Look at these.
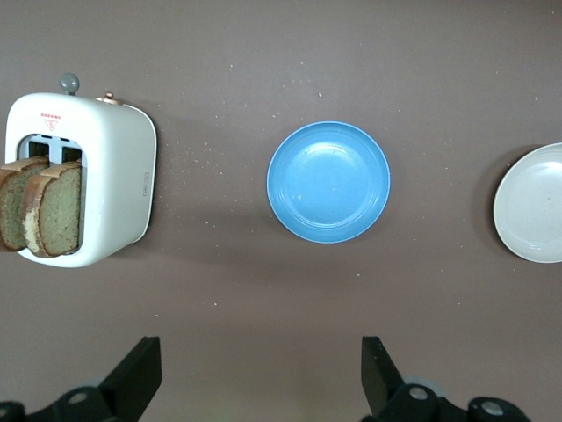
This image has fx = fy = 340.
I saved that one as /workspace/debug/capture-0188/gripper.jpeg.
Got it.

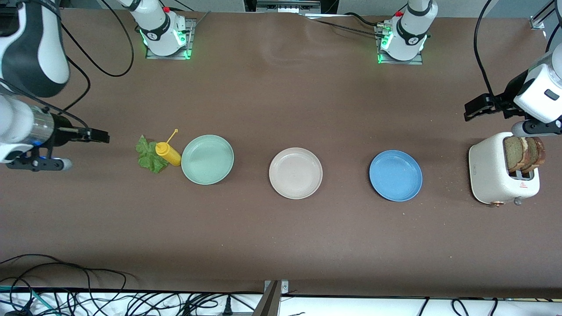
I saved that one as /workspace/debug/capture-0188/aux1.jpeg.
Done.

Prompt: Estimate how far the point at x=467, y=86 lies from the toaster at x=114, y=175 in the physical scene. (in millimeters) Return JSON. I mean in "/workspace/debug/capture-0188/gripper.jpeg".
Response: {"result_mm": 544}

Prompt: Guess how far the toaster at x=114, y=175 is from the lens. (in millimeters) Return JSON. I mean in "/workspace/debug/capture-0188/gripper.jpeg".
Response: {"result_mm": 441}

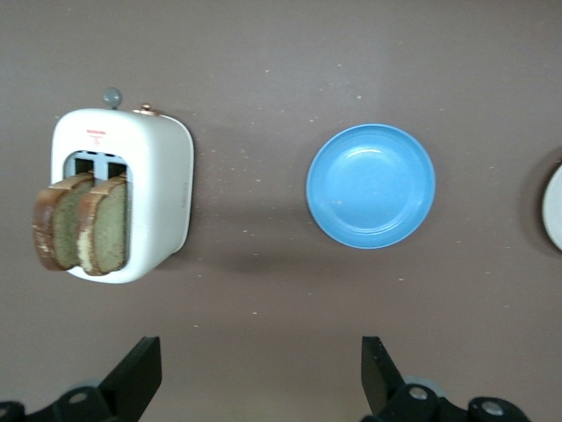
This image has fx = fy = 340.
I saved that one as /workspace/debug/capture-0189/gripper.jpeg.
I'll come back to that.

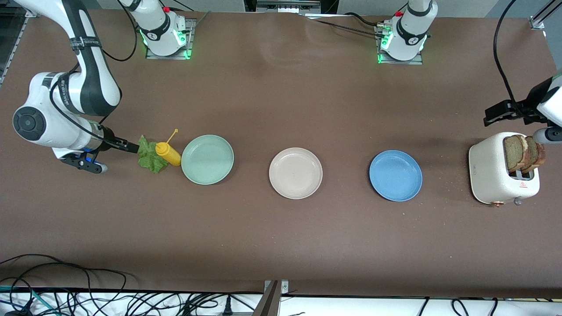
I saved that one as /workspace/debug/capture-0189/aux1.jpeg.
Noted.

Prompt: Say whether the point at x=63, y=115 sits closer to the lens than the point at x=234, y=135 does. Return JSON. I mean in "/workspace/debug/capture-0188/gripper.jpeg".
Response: {"result": true}

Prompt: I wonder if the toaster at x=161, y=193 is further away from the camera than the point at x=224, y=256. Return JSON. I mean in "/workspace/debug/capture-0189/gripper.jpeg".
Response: {"result": false}

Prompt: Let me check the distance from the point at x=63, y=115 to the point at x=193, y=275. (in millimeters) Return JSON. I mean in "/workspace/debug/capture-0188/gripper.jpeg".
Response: {"result_mm": 328}

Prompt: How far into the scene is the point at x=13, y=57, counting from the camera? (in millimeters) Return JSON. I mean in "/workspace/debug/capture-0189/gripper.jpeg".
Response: {"result_mm": 543}

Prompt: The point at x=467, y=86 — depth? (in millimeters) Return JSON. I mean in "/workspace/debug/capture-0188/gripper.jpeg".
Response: {"result_mm": 537}

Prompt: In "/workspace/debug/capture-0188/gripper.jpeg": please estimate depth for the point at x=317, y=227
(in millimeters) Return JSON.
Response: {"result_mm": 581}

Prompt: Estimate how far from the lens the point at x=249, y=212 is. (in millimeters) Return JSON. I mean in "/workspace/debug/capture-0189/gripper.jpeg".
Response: {"result_mm": 579}

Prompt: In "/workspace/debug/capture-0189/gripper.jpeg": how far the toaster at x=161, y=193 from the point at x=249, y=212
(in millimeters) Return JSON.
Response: {"result_mm": 172}

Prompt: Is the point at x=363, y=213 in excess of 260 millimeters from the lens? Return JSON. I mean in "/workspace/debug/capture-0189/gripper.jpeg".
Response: {"result": true}

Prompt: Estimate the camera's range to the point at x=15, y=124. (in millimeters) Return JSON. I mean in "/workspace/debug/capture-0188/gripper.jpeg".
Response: {"result_mm": 408}

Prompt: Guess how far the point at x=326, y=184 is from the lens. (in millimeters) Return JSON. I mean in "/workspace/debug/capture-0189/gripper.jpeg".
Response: {"result_mm": 555}

